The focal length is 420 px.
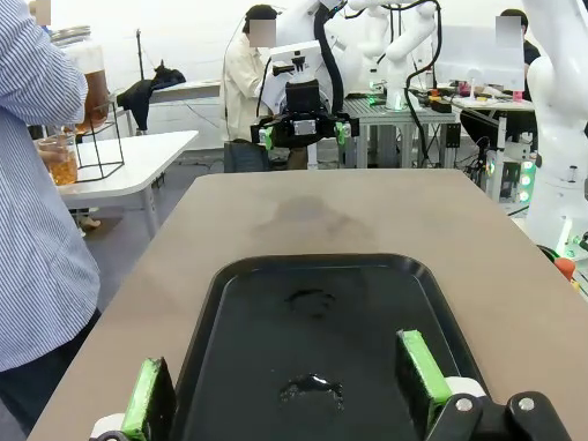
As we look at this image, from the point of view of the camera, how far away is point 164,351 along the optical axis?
39.4cm

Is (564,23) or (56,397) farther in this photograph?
(564,23)

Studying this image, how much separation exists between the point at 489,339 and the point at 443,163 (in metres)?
2.300

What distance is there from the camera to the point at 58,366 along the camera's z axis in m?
0.475

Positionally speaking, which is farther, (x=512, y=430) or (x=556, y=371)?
(x=556, y=371)

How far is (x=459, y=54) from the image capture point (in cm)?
231.6

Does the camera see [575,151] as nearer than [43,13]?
Yes

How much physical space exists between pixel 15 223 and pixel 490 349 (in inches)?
21.24

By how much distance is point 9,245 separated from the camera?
402 mm

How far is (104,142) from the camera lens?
48.74 inches

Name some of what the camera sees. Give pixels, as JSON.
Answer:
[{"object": "jar", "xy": [91, 84]}, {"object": "cup", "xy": [57, 162]}]

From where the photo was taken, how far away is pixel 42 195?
46.4cm

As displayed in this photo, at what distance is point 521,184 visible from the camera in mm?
2566

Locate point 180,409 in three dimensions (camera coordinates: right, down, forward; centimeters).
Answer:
(-9.5, 15.8, 31.6)

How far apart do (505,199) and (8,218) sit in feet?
9.492

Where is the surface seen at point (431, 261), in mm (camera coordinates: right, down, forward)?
(186, 54, 539)

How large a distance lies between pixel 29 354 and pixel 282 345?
0.320 metres

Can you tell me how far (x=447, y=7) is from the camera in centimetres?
359.6
